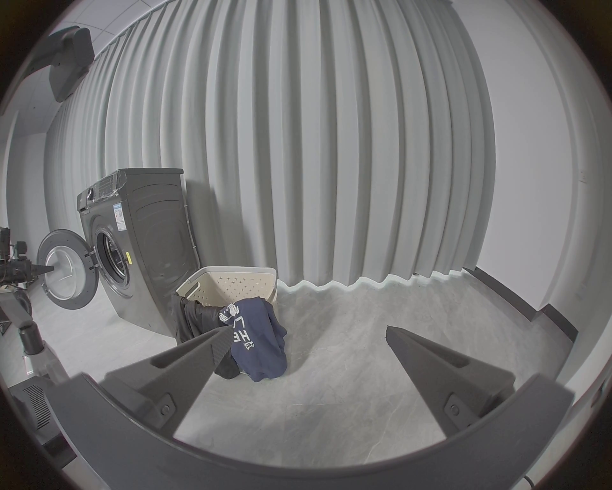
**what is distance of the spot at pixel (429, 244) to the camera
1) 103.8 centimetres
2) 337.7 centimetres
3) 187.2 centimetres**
1

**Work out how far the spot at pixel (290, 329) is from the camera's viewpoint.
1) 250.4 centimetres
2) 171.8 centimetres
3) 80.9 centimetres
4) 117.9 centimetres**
3

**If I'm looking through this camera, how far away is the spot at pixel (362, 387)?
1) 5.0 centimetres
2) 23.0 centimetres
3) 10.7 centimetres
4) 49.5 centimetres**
4

